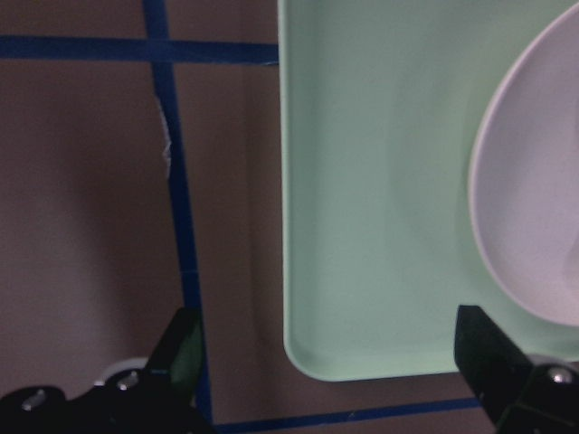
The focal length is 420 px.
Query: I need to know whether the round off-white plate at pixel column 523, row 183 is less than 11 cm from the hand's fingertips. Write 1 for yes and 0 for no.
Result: 0
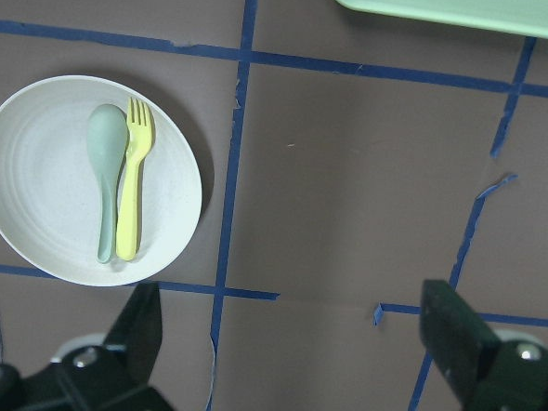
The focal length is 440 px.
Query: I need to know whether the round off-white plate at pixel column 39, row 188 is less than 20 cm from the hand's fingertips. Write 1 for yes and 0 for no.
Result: 0
